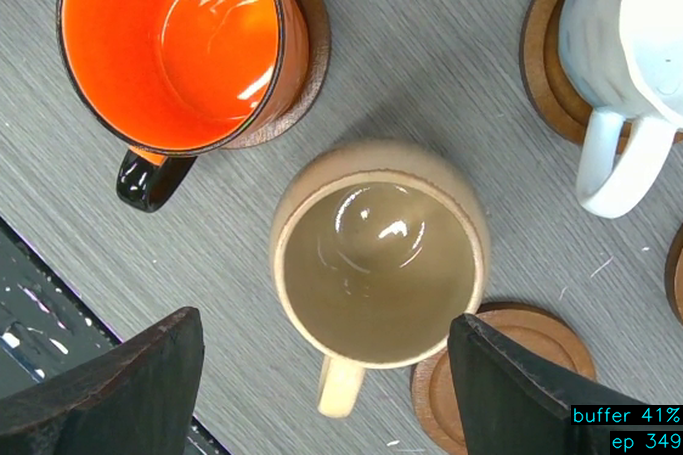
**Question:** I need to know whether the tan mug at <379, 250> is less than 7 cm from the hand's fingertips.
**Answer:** No.

